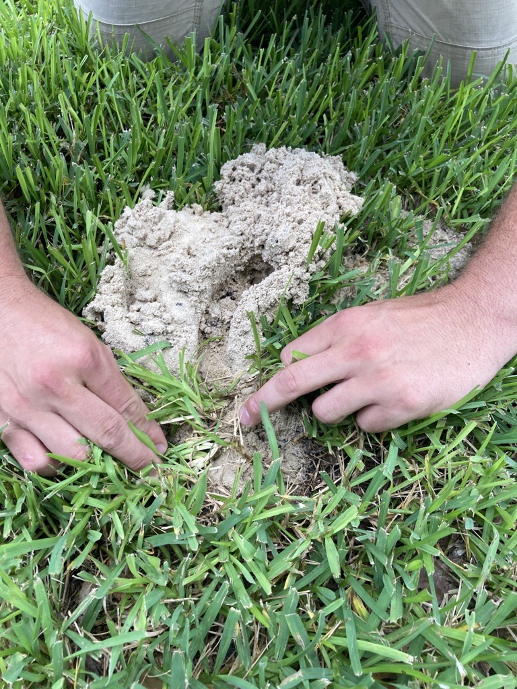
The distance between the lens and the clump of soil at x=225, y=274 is 0.468 metres.
